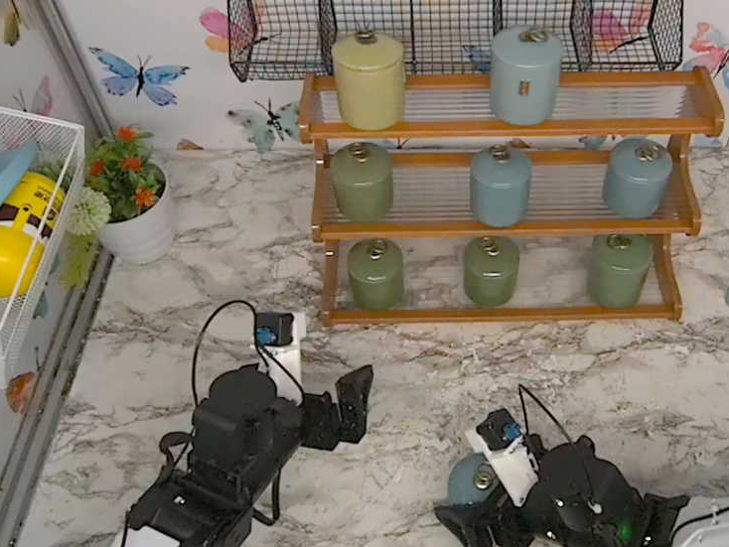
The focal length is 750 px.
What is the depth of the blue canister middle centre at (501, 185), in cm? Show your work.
Physical size ≈ 10.5 cm
Edges: (501, 144), (501, 226)
Size in pixels = 226 − 144 = 82 px
Distance from the camera = focal length × physical size ÷ size in pixels = 750 × 10.5 ÷ 82 = 96.0 cm
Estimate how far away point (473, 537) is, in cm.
74.5
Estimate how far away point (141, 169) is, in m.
1.026
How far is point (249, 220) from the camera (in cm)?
116.0
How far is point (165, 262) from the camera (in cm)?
111.6
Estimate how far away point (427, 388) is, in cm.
97.7
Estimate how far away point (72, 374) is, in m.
1.004
